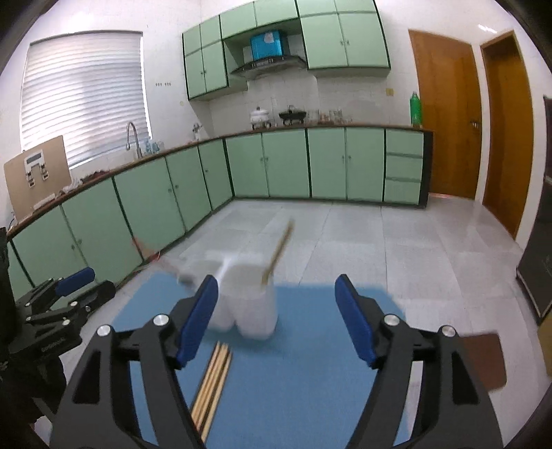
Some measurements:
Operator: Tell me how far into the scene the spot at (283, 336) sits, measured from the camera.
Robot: approximately 32 cm
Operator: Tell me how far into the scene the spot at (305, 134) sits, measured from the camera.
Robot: approximately 184 cm
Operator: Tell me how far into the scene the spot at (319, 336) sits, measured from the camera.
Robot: approximately 31 cm
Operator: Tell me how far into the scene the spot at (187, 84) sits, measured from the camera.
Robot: approximately 207 cm
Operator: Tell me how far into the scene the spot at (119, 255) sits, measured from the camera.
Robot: approximately 119 cm
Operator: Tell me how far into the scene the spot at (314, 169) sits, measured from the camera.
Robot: approximately 198 cm
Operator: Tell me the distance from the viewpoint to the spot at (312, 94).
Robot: approximately 207 cm
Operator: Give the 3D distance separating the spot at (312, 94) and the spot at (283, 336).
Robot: approximately 246 cm
